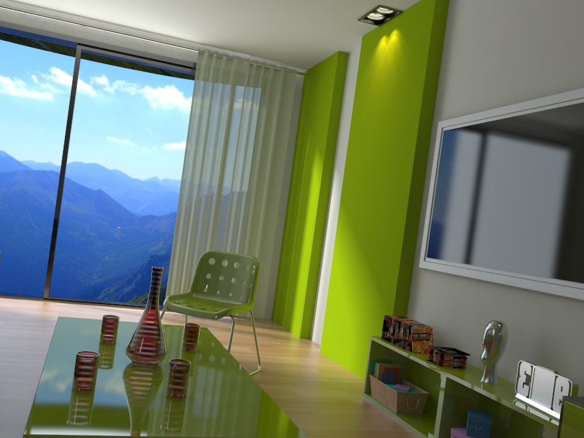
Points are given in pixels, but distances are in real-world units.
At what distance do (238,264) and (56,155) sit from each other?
6805mm

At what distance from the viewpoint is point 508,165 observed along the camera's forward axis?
3062 mm

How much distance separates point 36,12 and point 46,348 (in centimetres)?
314

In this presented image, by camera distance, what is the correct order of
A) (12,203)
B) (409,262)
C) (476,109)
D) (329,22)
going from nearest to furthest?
(476,109) < (409,262) < (329,22) < (12,203)

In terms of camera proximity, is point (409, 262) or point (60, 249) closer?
point (409, 262)

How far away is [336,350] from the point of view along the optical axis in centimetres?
455

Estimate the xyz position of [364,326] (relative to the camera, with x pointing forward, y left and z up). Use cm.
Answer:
(417, -51, -76)

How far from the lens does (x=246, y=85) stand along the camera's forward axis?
5.86 metres

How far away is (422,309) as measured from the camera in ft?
12.1

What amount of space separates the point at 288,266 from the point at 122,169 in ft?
22.2

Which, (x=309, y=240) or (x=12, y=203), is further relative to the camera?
(x=12, y=203)

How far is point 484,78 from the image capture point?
3.41m

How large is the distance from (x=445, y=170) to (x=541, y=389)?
60.5 inches

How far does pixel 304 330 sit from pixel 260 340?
0.54 metres

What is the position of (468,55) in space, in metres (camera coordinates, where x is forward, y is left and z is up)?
(3.59, -1.07, 0.99)

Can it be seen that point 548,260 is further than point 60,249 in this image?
No

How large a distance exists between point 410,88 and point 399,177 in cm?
61

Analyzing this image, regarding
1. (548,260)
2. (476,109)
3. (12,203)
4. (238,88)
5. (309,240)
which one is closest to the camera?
(548,260)

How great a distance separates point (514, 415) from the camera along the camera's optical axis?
2.77 metres

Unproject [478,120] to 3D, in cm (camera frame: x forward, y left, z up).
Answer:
(337, -106, 56)

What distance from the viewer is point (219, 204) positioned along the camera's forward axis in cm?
582

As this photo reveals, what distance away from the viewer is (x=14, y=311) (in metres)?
4.80

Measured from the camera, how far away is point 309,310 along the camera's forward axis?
5.35 metres
